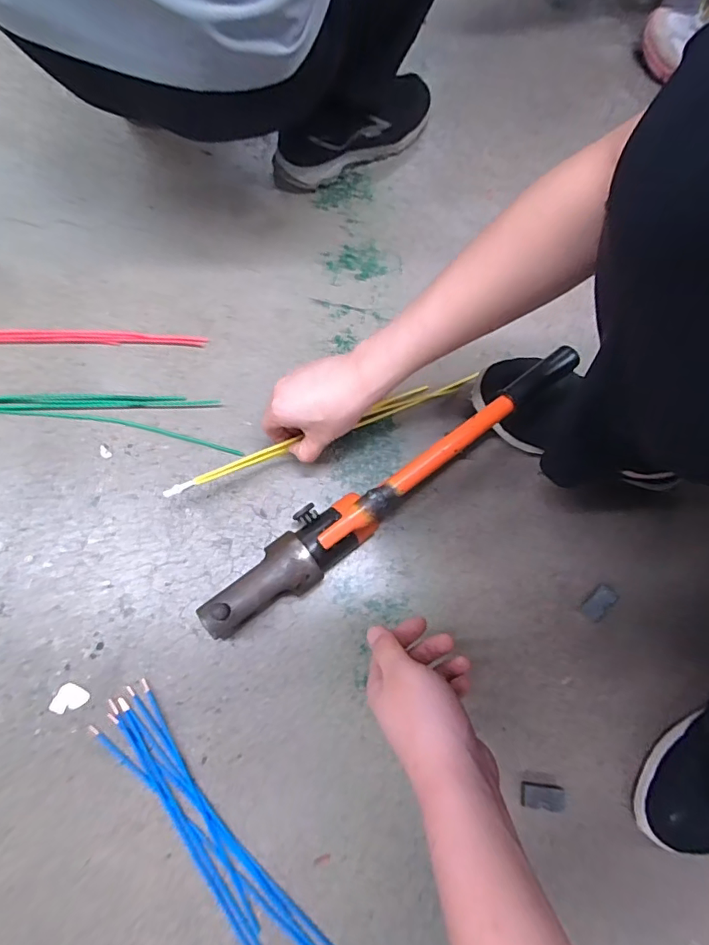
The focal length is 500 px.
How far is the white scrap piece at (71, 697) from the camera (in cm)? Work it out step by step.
Edge pixels: (78, 685), (58, 714)
Real size ≈ 3.7 cm
Apparent size = √((78 - 58)² + (714 - 685)²) = 35 px
Distance = focal length · real size / apparent size = 500 · 3.7 / 35 = 52.9 cm
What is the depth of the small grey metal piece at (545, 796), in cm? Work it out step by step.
Edge pixels: (520, 793), (565, 800)
Real size ≈ 4.7 cm
Apparent size = √((565 - 520)² + (800 - 793)²) = 46 px
Distance = focal length · real size / apparent size = 500 · 4.7 / 46 = 51.1 cm
